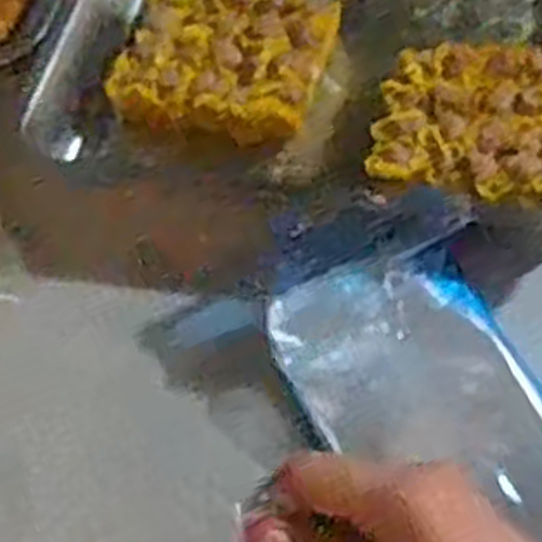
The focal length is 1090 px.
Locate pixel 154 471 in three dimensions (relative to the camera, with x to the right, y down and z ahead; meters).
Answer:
(-0.067, 0.116, 0.644)

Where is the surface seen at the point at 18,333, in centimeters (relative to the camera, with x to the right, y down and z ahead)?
(-15.3, 3.8, 67.9)

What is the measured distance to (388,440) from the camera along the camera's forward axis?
587 millimetres

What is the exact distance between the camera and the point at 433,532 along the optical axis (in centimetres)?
38.1

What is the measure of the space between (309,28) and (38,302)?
0.853 feet

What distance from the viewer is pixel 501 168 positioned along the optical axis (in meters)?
0.653

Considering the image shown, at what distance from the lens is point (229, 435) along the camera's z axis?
0.635 m

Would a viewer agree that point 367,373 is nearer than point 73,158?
Yes

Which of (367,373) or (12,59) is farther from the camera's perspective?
(12,59)

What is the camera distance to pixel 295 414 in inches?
24.61

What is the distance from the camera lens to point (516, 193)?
642 mm

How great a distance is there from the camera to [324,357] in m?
0.619

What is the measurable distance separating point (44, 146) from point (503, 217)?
1.007 ft

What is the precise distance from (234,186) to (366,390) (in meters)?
0.171

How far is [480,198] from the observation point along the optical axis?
0.644m

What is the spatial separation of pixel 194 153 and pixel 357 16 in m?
0.178

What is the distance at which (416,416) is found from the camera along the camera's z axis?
0.588 metres

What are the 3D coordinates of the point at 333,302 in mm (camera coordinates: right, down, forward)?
(37, 18, 634)

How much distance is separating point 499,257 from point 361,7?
265mm
